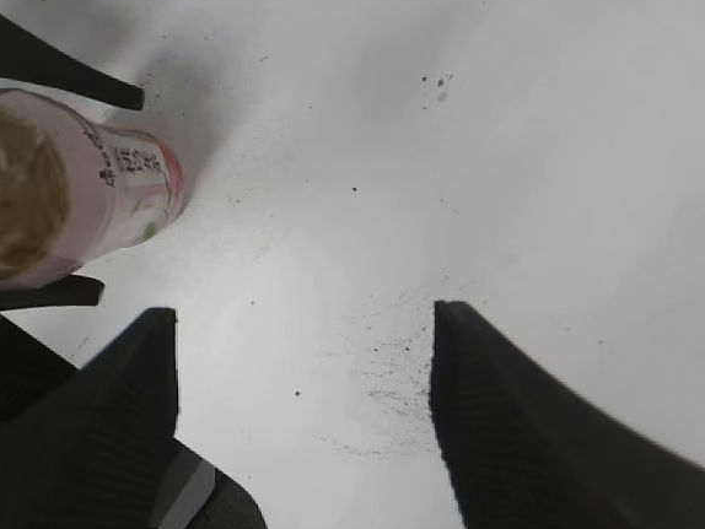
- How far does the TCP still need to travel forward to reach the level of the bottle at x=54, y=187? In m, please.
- 0.066 meters from the fingertips.
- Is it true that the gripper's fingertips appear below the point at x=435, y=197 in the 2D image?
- Yes.
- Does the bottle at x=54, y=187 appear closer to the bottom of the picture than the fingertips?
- No.
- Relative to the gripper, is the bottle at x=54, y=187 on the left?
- Yes.
